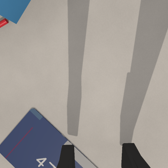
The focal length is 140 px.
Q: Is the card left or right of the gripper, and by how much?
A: Left by 0.049 m.
